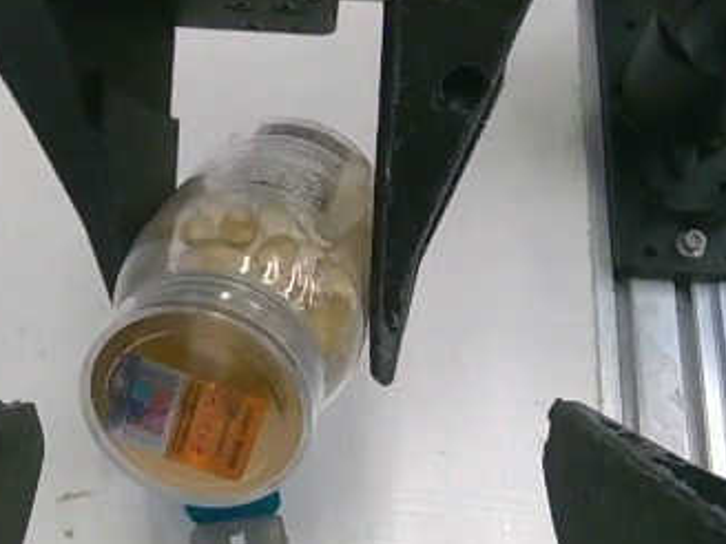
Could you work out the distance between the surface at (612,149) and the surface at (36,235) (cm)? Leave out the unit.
29.4
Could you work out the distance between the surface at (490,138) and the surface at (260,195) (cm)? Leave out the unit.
30.9
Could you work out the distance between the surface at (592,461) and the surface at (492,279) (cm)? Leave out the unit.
30.3
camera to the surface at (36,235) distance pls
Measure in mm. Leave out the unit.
422
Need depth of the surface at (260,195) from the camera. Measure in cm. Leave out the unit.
17.1
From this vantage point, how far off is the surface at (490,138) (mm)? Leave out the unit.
464
